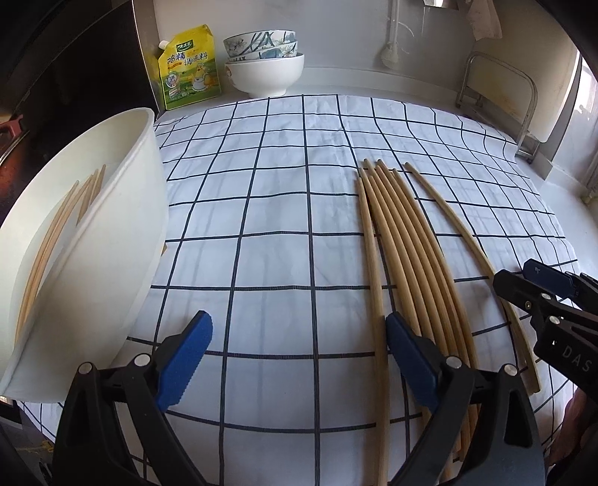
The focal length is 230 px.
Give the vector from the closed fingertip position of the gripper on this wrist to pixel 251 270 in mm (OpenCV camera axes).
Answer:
(-28, -23, 5)

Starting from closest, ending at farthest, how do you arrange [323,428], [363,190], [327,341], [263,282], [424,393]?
1. [424,393]
2. [323,428]
3. [327,341]
4. [263,282]
5. [363,190]

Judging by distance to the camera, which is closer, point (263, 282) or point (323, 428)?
point (323, 428)

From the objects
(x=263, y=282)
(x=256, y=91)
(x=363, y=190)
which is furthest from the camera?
(x=256, y=91)

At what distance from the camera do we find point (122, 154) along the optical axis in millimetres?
183

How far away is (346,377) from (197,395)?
3.04 inches

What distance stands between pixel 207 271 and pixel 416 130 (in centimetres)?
29.8

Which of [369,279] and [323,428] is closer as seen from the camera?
[323,428]

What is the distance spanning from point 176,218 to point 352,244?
0.136 m

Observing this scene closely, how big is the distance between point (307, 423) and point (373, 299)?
0.246 feet

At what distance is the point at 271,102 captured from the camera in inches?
10.33

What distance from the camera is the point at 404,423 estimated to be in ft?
0.269

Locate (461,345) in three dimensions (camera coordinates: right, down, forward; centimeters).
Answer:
(9.2, 5.4, 9.7)

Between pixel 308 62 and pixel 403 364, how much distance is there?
0.497 metres

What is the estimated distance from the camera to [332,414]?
0.290 feet

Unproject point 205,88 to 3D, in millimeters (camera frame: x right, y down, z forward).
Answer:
(-184, -320, 341)

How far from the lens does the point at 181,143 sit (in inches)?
9.35

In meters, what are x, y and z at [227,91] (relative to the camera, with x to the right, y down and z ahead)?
(-0.145, -0.322, 0.364)

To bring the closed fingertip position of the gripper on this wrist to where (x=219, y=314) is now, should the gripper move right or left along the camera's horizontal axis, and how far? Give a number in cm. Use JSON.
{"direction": "left", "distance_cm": 4.4}

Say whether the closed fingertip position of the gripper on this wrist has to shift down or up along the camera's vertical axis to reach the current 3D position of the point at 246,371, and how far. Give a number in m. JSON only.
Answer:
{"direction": "down", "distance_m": 0.026}

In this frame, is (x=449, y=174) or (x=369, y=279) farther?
(x=449, y=174)

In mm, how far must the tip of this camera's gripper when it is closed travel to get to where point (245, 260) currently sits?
45

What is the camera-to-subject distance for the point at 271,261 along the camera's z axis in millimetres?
139

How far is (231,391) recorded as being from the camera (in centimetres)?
9.5

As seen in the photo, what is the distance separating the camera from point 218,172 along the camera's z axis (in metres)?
0.196

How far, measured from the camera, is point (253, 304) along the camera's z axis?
12.3 centimetres

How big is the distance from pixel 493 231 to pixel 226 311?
0.225 metres
